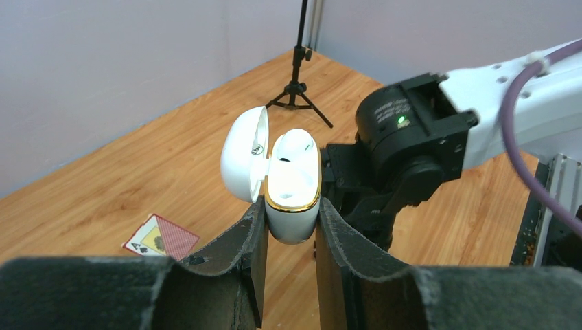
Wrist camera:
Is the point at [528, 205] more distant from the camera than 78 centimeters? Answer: Nope.
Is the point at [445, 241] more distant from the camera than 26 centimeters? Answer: Yep.
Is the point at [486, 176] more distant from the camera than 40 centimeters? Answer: Yep.
